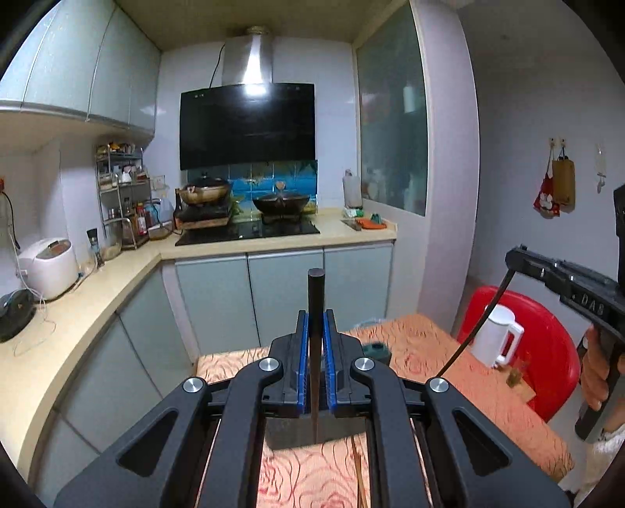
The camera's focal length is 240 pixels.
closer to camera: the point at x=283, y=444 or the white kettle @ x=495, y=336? point at x=283, y=444
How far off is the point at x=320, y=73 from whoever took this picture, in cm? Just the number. 131.0
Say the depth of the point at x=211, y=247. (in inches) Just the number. 41.2
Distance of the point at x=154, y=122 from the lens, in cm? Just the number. 116.7
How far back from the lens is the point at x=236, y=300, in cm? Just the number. 115.3
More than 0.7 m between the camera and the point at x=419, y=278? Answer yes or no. Yes
